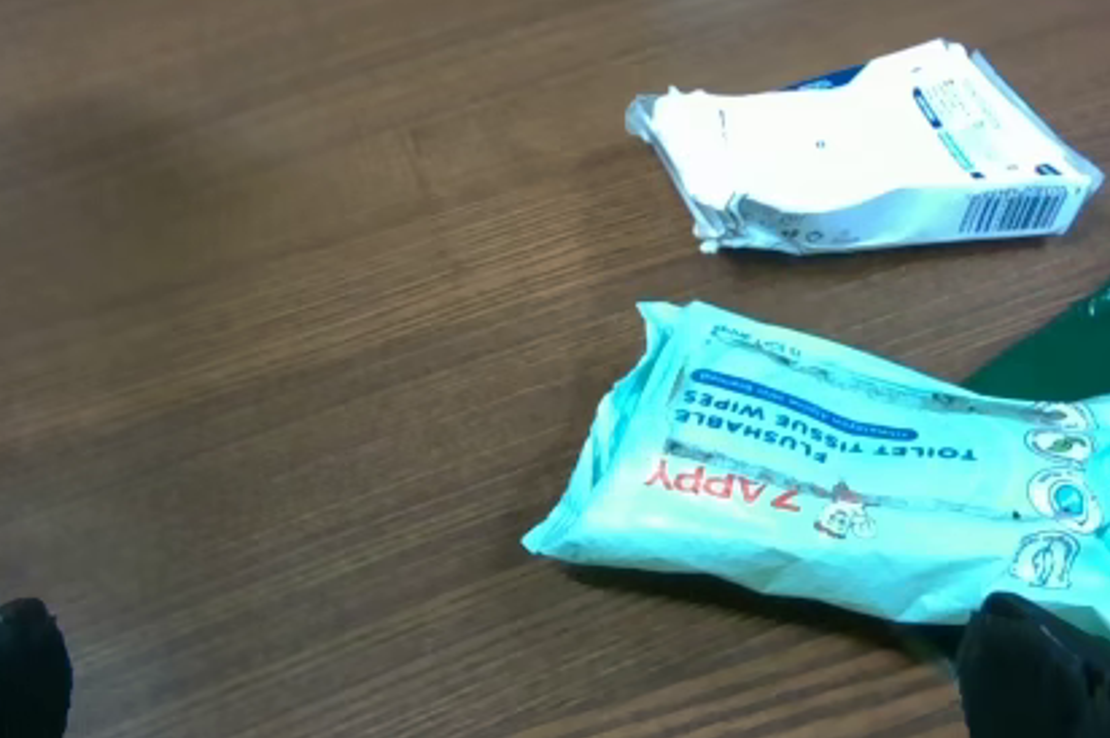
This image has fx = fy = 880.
Q: Estimate the physical length of the white printed packet seen at (898, 154) from the picture. Give it in cm. No need to be exact. Answer in JSON.
A: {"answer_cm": 12}
Q: Distance between the light blue wipes packet seen at (796, 470) and the white printed packet seen at (898, 154) please
Give it in cm. No need to be exact. Answer in JSON.
A: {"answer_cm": 13}
